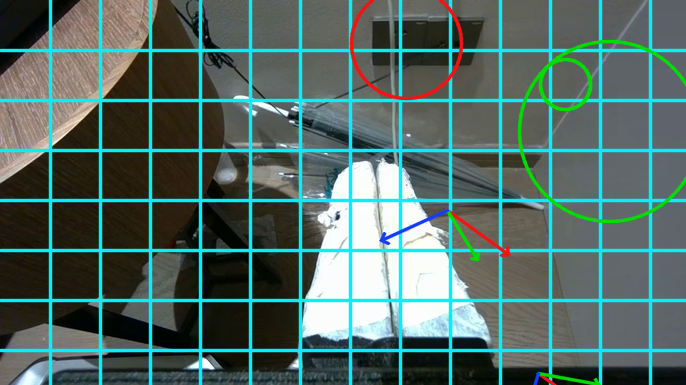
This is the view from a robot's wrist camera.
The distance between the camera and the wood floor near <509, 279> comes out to 74.2 cm.
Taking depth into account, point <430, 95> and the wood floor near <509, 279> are 42.9 cm apart.
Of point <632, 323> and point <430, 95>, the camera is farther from point <430, 95>.
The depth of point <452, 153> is 83.7 cm.
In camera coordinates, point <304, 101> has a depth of 72.0 cm.
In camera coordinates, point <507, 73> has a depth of 61.4 cm.
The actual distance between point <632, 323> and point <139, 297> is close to 95.3 cm.
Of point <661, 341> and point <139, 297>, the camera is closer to point <661, 341>.
